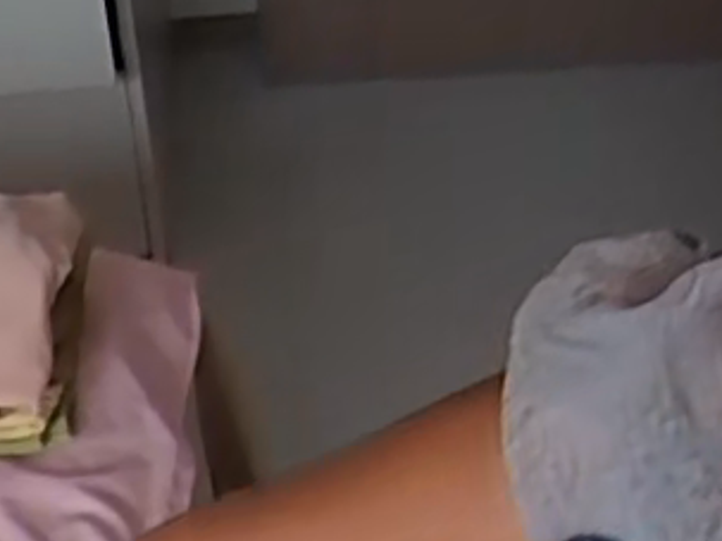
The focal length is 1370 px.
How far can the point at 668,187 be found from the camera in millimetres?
2119

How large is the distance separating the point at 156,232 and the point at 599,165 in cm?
70.4

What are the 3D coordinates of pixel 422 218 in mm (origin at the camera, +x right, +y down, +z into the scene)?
(92, -79, 2100)

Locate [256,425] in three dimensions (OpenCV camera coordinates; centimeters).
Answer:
(-15.2, 22.4, 199.5)

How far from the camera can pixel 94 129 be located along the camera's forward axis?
1585 mm

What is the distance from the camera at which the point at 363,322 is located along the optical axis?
208.0 cm

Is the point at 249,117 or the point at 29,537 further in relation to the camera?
the point at 249,117

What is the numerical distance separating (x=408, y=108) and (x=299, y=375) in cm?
42.5

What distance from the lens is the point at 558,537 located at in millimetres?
471

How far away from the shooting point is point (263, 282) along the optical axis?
77.12 inches

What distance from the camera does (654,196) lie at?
212.7cm

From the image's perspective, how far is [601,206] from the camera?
2118 mm

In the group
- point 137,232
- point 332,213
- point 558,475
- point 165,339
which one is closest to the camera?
point 558,475

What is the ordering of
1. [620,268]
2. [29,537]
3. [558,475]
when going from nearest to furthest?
[558,475] < [620,268] < [29,537]

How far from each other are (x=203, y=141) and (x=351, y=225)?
283mm

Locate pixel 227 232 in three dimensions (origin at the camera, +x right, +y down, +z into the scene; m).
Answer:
(-0.185, -0.053, 1.903)

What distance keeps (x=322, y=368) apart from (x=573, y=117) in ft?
1.747

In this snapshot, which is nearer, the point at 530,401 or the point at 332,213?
the point at 530,401

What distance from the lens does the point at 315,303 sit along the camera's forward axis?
202.9cm

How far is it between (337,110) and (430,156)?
0.166m

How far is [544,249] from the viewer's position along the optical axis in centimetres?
213.7

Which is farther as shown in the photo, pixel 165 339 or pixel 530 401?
pixel 165 339

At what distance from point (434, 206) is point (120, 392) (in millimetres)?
1291
